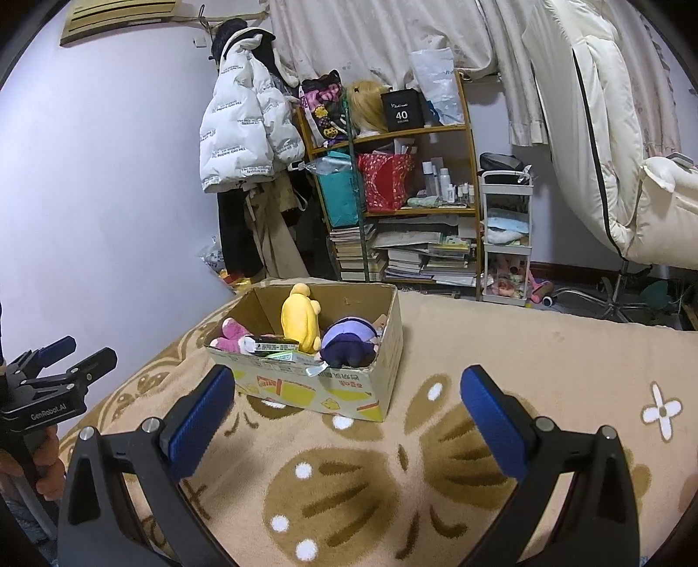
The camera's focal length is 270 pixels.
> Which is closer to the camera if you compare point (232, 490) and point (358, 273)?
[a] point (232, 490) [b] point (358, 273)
[a]
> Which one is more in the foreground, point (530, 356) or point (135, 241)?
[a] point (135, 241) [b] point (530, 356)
[b]
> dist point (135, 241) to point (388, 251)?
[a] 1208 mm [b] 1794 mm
[a]
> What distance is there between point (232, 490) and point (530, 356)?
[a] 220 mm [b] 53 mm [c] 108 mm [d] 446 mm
[d]
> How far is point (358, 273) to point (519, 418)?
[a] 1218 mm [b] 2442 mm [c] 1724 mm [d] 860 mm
[a]
